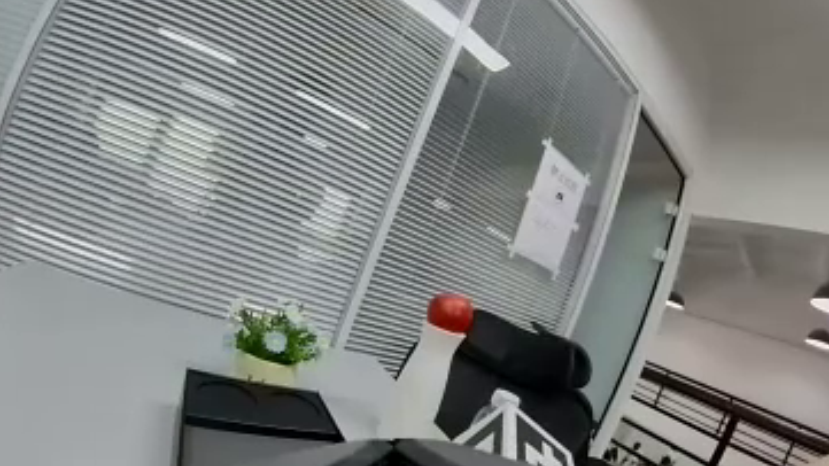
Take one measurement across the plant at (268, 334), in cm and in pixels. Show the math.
Real span ≈ 14.7 cm
Edge pixels: (230, 334), (315, 334)
Apparent span = 315 − 230 = 85 px
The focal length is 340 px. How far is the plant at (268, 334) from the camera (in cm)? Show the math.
Depth = focal length × real span / apparent span = 340 × 14.7 / 85 = 58.8 cm
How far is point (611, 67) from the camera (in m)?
1.47
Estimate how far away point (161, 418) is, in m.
0.41
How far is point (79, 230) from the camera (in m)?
0.71
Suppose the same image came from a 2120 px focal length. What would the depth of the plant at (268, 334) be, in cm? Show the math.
Depth = focal length × real span / apparent span = 2120 × 14.7 / 85 = 366.6 cm
